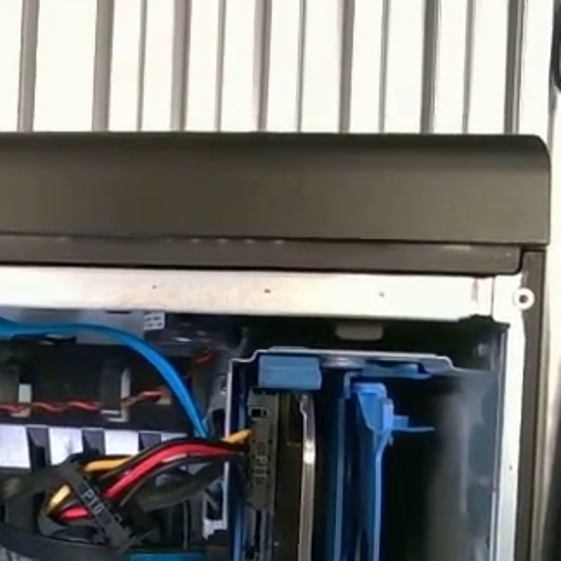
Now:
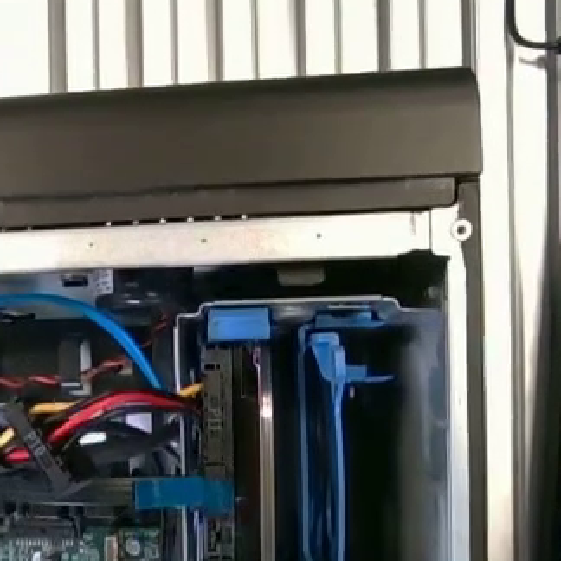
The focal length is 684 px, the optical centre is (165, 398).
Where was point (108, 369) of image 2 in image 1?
[146, 398]
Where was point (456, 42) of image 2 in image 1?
[500, 86]
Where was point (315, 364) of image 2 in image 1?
[359, 412]
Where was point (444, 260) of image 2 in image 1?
[503, 327]
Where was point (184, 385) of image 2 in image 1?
[232, 430]
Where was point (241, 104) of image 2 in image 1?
[313, 158]
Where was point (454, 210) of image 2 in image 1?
[517, 278]
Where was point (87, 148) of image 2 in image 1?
[156, 190]
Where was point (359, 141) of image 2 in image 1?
[428, 203]
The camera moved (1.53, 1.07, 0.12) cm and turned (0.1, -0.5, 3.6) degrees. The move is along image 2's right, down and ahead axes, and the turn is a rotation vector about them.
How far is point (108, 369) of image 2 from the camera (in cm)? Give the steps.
In image 1: (146, 398)
Lens distortion: small
Without the rotation = (146, 398) rotated by (-0.1, 0.5, -3.6) degrees = (152, 400)
Disparity in x = 152 - 108 = 44 px
Pixels from centre = 152 - 165 = -13 px
Depth = (focal length · move right - pixels from centre · move ahead) / disparity = (684 · 1.53 - (-13) · 0.12) / 44 = (1046.52 - (-1.56)) / 44 = 1048.08 / 44 = 23.8 cm
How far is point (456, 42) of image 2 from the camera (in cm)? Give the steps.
In image 1: (500, 86)
Lens distortion: small
Without the rotation = (500, 86) rotated by (-0.1, 0.5, -3.6) degrees = (487, 65)
Disparity in x = 487 - 456 = 31 px
Pixels from centre = 487 - 165 = 322 px
Depth = (focal length · move right - pixels from centre · move ahead) / disparity = (684 · 1.53 - 322 · 0.12) / 31 = (1046.52 - 38.64) / 31 = 1007.88 / 31 = 32.5 cm
